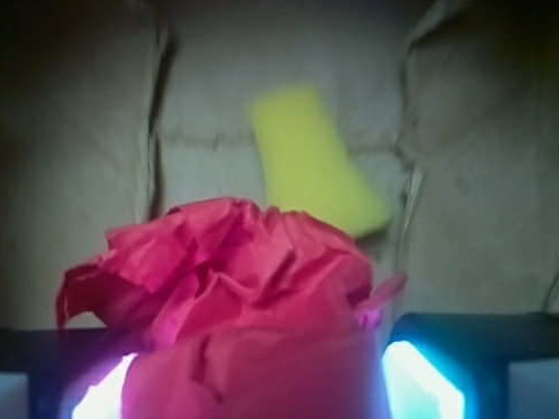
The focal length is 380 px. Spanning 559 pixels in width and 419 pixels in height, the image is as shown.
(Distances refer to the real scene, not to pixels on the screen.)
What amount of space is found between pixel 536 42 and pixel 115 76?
6.36 inches

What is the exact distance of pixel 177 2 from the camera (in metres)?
0.150

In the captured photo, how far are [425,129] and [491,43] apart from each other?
3.9cm

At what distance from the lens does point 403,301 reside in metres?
0.145

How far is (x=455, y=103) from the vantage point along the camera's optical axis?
0.143 m

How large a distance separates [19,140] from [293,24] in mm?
122

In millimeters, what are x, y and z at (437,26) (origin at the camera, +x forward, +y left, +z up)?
(134, -56, 65)

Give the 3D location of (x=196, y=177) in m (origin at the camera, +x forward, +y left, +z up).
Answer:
(0.148, 0.033, 0.013)

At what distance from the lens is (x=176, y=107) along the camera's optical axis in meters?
0.149

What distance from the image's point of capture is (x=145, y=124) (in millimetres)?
147

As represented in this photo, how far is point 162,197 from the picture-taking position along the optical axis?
5.75 inches

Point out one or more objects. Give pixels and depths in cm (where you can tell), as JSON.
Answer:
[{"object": "red paper", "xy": [245, 330]}, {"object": "yellow block", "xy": [307, 164], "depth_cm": 12.1}]

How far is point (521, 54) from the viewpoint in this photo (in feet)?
0.453

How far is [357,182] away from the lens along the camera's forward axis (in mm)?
123
